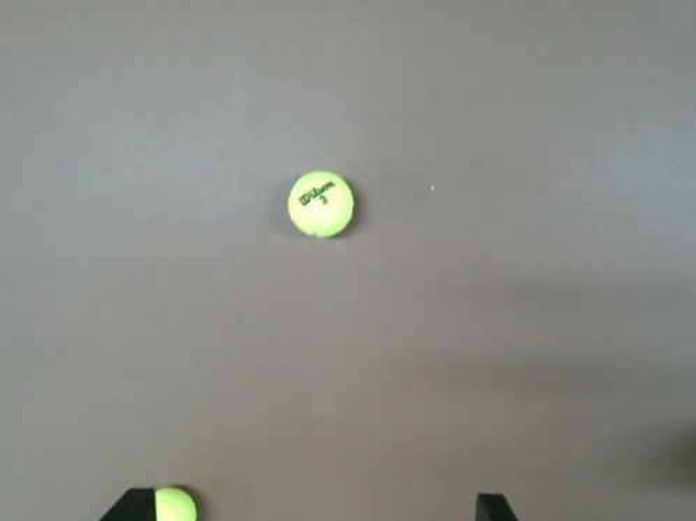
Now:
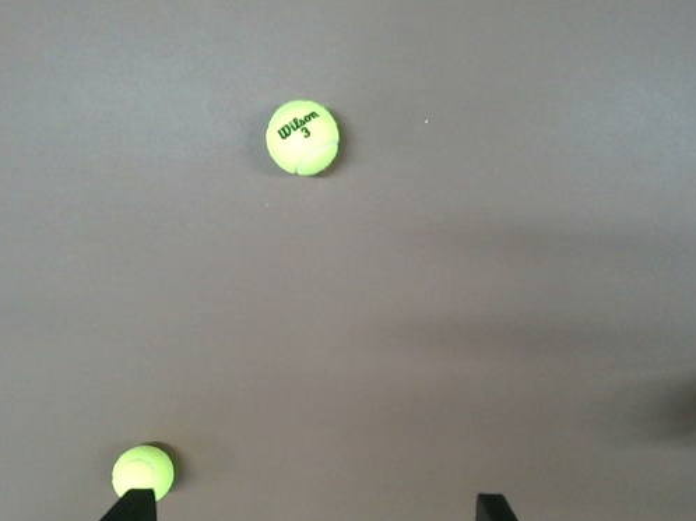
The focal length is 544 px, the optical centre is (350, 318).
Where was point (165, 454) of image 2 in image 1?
[189, 497]
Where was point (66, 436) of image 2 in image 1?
[96, 478]
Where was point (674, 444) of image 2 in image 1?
[680, 491]
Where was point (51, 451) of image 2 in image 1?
[81, 493]
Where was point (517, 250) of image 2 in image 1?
[519, 304]
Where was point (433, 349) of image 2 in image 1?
[443, 397]
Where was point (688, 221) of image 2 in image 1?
[679, 276]
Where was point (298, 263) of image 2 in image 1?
[316, 316]
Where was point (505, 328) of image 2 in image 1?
[510, 377]
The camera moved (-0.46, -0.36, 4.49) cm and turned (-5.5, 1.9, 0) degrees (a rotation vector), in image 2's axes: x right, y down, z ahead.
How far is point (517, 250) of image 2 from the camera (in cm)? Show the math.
Match in image 1: (519, 304)
Lens distortion: small
Without the rotation = (519, 304) rotated by (5.5, -1.9, 0) degrees = (501, 252)
Shift in x = 501 − 517 = -16 px
Pixels from centre = 501 − 350 = 151 px
Depth = (focal length × move right − pixels from centre × move ahead) ÷ shift = (544 × (-0.46) − 151 × 4.49) ÷ (-16) = (-250.24 − 677.99) ÷ (-16) = -928.23 ÷ (-16) = 58.0 cm
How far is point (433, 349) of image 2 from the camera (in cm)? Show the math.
Match in image 1: (443, 397)
Lens distortion: small
Without the rotation = (443, 397) rotated by (5.5, -1.9, 0) degrees = (424, 344)
Shift in x = 424 − 433 = -9 px, too small to triangulate
Estimated depth ≈ 60.7 cm
